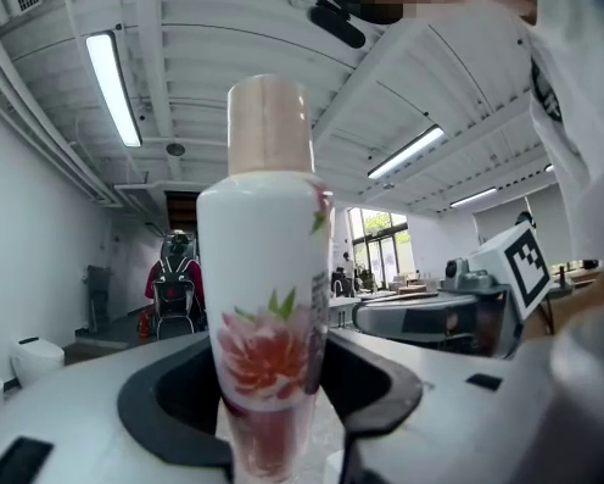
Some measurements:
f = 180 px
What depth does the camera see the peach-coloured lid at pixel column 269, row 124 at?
approximately 0.06 metres
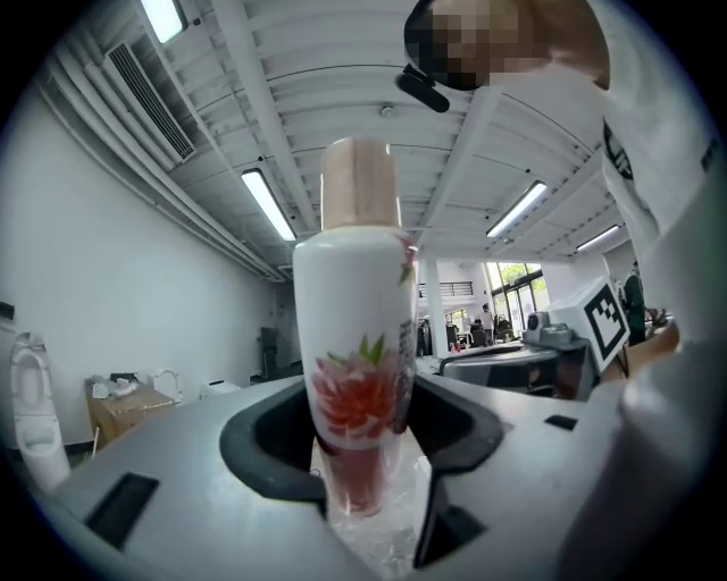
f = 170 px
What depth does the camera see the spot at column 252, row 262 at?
approximately 2.84 metres
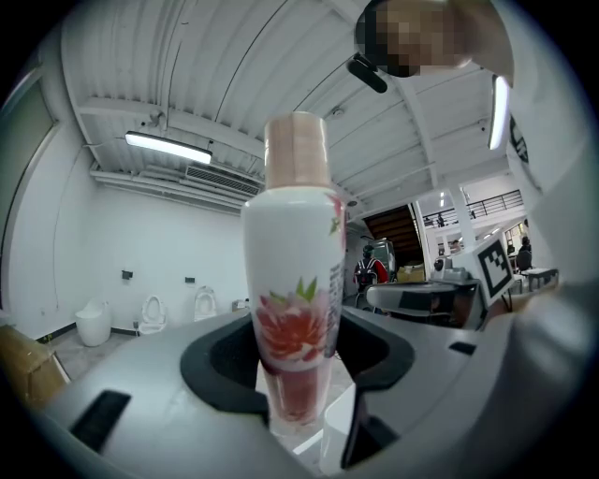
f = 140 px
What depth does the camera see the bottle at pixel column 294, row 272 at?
approximately 0.05 metres
